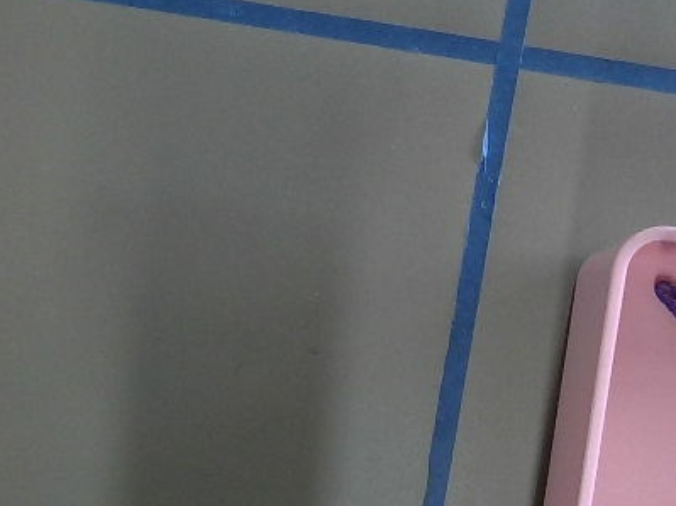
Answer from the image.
Prompt: Depth to the spot at pixel 112,369, please. Answer in cm. Don't use digits.
Response: thirty-five centimetres

Prompt: I want to know how far the spot at pixel 568,48 is from the camera. Answer in cm. Don't use digits.
Response: thirty-three centimetres

Prompt: What's the camera's distance to the spot at pixel 414,473 (cm)? Don't use digits.
Response: thirty-four centimetres

Prompt: Quick one: depth of the spot at pixel 432,61 (cm)? Don't use digits.
Response: thirty-three centimetres

